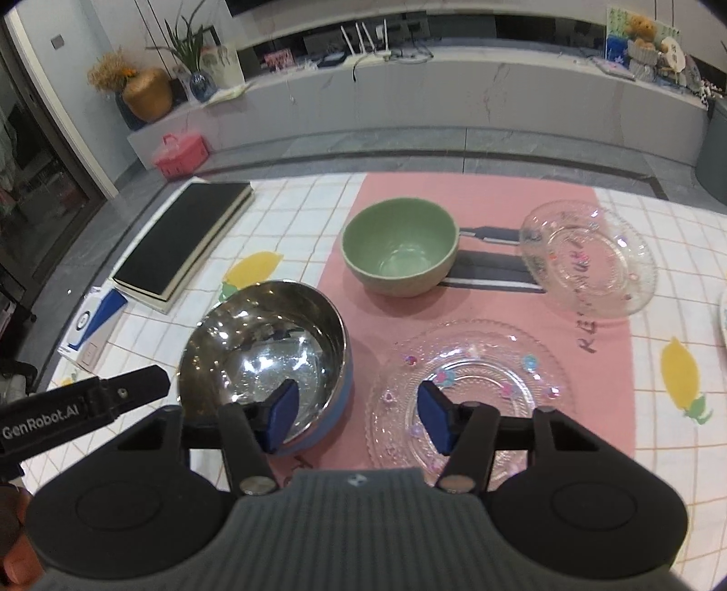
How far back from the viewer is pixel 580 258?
0.906 feet

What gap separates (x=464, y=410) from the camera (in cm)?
9.3

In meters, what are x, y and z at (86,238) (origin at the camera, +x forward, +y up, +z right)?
(1.596, 0.424, -1.694)

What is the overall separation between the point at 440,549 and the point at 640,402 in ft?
0.85

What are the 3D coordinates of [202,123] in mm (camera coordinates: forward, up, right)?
(1497, 975, -831)

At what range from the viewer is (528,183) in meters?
0.35

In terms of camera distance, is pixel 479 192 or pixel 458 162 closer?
pixel 479 192

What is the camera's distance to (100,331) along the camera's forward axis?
356 millimetres

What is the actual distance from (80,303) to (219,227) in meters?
1.36

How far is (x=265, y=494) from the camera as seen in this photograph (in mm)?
52

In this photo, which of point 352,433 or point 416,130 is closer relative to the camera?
point 352,433

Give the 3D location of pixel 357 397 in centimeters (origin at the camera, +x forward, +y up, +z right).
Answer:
(25.5, -7.0, 0.0)

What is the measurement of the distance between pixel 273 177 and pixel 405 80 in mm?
662

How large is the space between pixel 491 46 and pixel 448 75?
1.115 feet

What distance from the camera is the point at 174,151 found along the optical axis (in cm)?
149.9

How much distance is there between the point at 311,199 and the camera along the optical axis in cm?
42.1

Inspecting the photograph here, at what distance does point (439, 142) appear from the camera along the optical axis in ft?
3.86

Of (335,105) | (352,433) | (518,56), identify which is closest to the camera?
(352,433)

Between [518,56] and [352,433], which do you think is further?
[518,56]

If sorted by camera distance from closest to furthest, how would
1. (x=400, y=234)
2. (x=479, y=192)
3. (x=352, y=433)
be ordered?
(x=352, y=433)
(x=400, y=234)
(x=479, y=192)

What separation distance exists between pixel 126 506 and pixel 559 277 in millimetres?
325

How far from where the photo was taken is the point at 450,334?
266 millimetres

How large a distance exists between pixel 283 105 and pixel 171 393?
1.45 m
